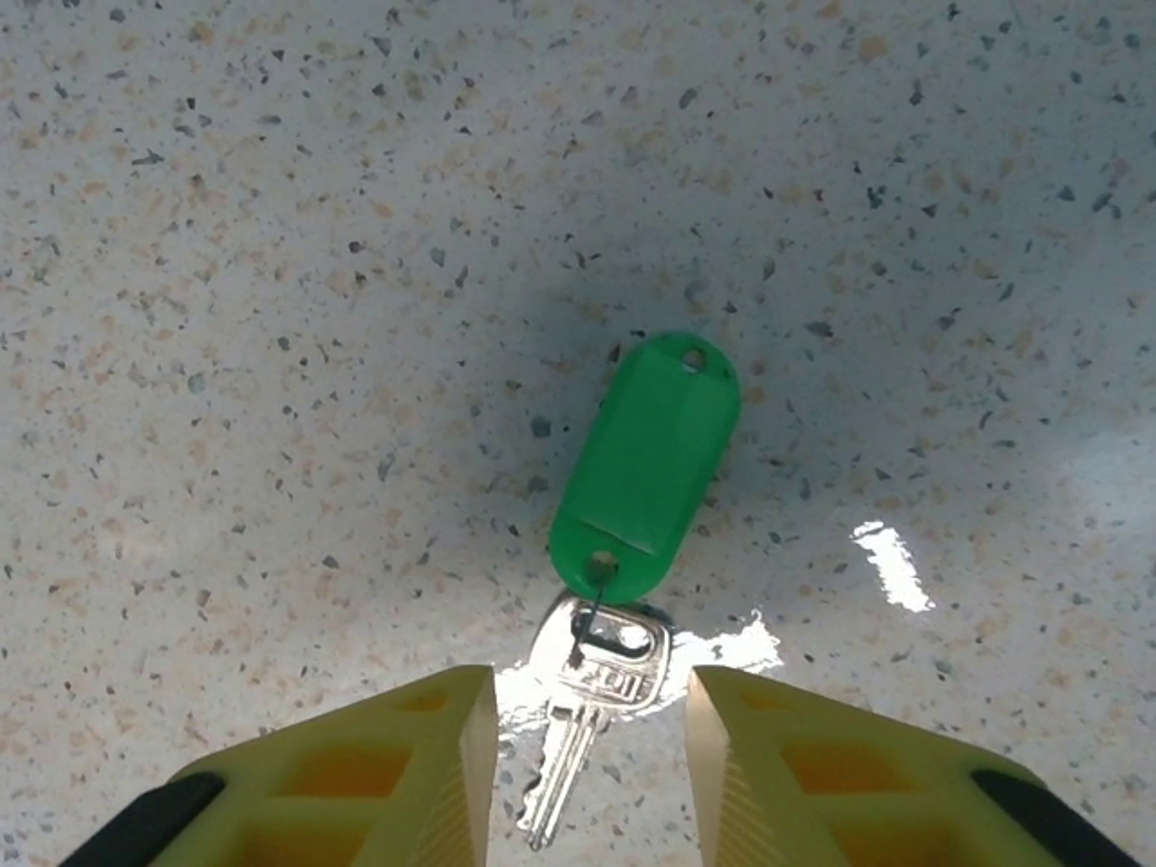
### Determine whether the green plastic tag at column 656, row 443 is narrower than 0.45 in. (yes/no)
No

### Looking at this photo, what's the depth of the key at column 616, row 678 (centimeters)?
12.7 cm

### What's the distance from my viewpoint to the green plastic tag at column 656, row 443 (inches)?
4.6 in

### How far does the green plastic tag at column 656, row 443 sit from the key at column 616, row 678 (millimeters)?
44 mm

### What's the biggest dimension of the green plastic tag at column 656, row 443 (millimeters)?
48 mm

